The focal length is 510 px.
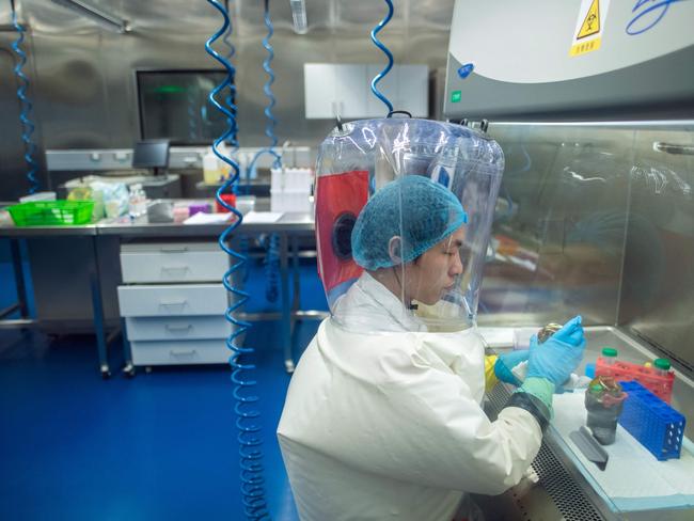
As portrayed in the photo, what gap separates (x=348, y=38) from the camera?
5539mm

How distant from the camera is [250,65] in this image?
18.1ft

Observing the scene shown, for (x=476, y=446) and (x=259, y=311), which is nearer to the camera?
(x=476, y=446)

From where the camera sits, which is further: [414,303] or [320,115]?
[320,115]

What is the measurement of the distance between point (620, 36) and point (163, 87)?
5.76m

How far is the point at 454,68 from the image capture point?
1.10 meters

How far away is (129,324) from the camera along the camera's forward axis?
2.83m

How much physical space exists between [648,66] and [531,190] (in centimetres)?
100

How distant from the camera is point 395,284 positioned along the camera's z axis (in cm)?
94

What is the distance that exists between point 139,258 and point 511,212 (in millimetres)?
1996

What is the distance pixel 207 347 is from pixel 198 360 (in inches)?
3.9

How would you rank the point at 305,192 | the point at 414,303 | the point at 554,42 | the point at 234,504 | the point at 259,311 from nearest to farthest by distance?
1. the point at 554,42
2. the point at 414,303
3. the point at 234,504
4. the point at 305,192
5. the point at 259,311

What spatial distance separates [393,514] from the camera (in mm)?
933

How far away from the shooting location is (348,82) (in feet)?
17.3

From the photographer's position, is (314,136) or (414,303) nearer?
(414,303)

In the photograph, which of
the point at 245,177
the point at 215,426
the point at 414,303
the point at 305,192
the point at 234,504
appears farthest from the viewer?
the point at 245,177

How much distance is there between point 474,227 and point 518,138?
61 centimetres

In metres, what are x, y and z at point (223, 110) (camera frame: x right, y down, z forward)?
(-0.29, -0.35, 1.21)

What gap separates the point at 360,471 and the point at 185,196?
5303 millimetres

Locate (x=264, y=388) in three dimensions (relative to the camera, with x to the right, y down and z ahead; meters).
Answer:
(-0.45, 0.70, 2.81)

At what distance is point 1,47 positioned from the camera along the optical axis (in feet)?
18.0

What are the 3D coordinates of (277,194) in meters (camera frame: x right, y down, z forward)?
(-0.42, -0.39, 3.06)

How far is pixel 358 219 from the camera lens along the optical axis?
3.09 feet
